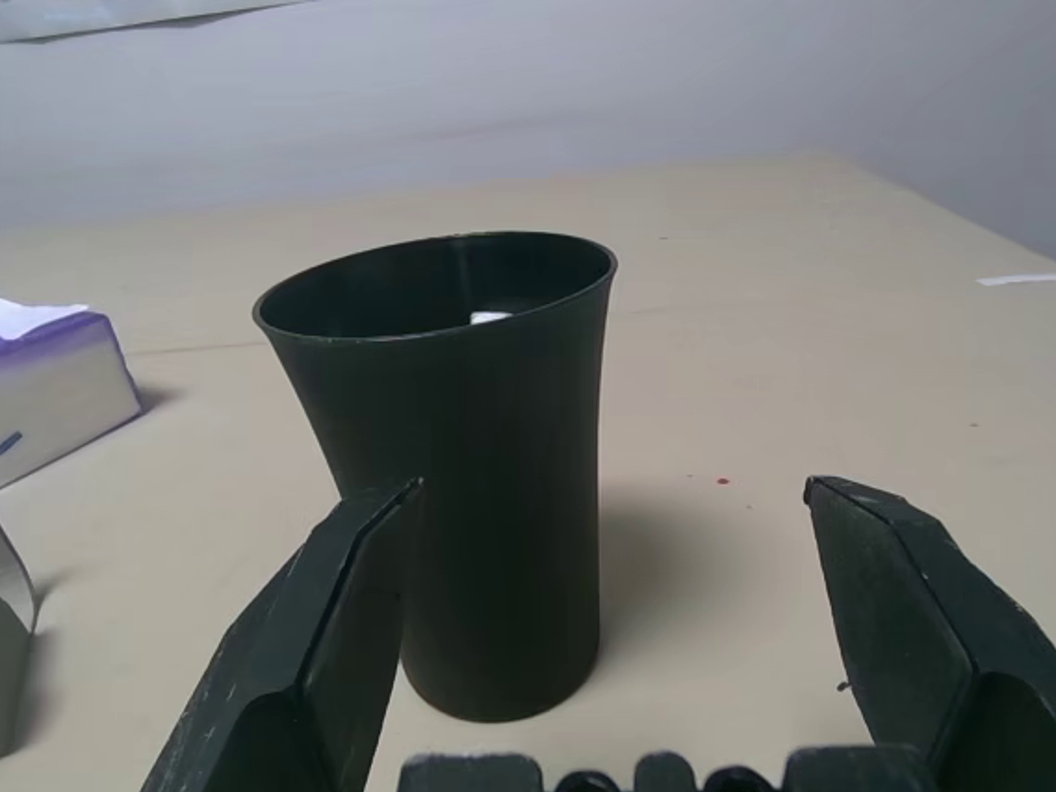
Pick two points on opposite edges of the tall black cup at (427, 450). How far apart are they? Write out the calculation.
Real size ≈ 12.8 cm
Edge pixels: (416, 689), (437, 239)
Size in the image = √((437 − 416)² + (689 − 239)²) = 450 px
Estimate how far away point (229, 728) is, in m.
0.071
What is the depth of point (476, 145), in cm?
109.8
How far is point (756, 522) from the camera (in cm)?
26.9
